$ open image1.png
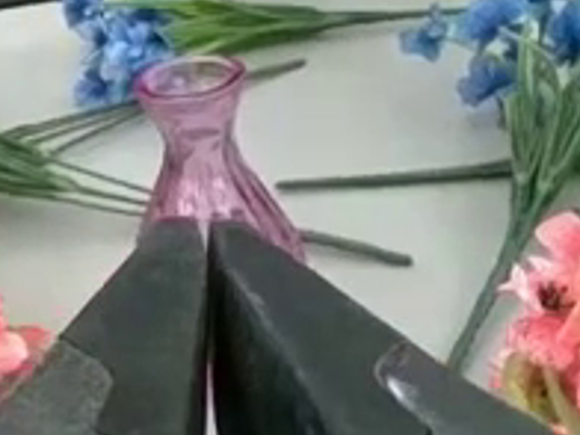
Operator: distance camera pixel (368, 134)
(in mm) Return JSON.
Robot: {"value_mm": 509}
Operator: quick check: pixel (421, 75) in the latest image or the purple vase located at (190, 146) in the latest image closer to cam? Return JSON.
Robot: {"value": "purple vase located at (190, 146) in the latest image"}
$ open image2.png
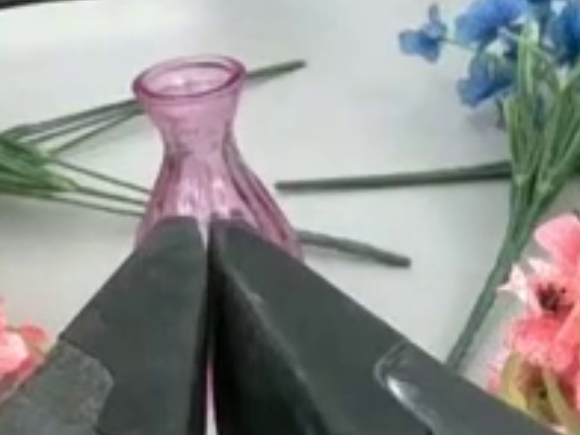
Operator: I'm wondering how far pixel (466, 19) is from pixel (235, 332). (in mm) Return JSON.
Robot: {"value_mm": 425}
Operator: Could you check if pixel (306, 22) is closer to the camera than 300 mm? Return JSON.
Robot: {"value": false}
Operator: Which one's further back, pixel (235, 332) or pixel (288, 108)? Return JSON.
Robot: {"value": "pixel (288, 108)"}
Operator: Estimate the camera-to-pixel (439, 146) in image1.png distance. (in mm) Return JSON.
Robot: {"value_mm": 490}
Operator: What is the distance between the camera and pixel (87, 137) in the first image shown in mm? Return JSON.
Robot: {"value_mm": 529}
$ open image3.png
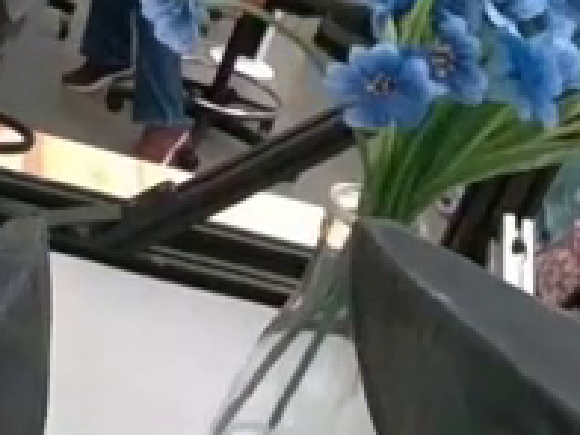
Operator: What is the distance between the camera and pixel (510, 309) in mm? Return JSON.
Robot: {"value_mm": 87}
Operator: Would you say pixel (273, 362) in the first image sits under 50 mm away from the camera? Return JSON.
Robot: {"value": false}
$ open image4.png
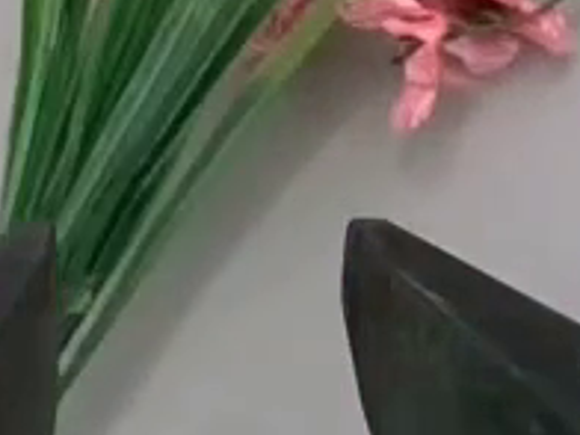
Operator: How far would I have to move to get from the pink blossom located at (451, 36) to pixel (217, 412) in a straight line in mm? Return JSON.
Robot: {"value_mm": 82}
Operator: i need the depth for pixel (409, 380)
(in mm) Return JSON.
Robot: {"value_mm": 92}
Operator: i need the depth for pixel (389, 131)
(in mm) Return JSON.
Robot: {"value_mm": 180}
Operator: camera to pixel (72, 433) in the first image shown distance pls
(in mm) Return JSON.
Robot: {"value_mm": 61}
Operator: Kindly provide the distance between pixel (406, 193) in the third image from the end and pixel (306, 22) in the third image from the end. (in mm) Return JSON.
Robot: {"value_mm": 230}
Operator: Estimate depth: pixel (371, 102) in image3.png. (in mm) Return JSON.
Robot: {"value_mm": 342}
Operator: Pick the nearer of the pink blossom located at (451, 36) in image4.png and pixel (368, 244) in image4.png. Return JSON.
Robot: {"value": "pixel (368, 244) in image4.png"}
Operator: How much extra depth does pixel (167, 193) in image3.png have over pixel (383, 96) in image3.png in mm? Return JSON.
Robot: {"value_mm": 242}
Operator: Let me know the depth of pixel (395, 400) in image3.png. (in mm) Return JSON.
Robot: {"value_mm": 98}
